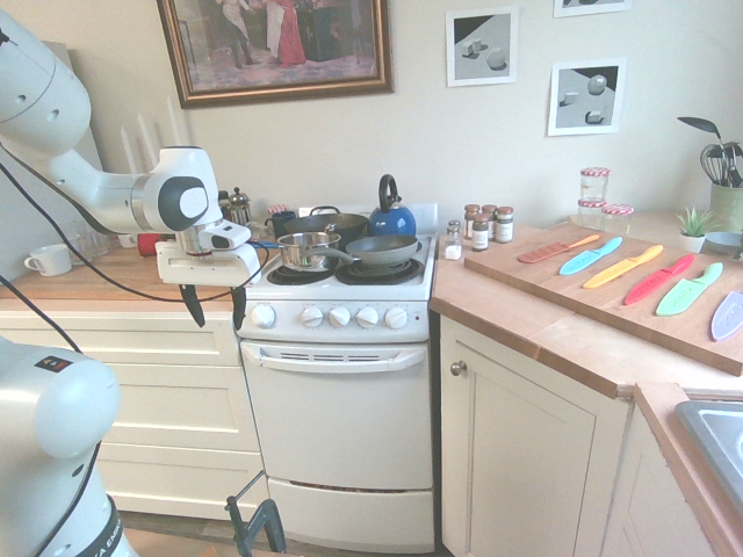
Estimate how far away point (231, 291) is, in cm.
86.6
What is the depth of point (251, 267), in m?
0.833
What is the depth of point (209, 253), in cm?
83.2
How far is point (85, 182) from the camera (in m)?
0.674
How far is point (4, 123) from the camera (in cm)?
46.9
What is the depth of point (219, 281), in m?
0.854
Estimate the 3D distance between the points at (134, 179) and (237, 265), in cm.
21.8
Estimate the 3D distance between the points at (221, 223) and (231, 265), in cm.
7.8
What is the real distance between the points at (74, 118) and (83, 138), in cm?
3.2
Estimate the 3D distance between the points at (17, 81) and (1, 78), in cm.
1.4
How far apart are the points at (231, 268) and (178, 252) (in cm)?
11.0
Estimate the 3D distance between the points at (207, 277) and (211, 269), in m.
0.022
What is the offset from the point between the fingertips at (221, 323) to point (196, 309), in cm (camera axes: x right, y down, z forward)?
-4.4, -2.9, -1.3
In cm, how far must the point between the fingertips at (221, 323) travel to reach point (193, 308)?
6.2
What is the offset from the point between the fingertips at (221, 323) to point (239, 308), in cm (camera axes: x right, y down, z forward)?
4.8, -3.3, -3.6
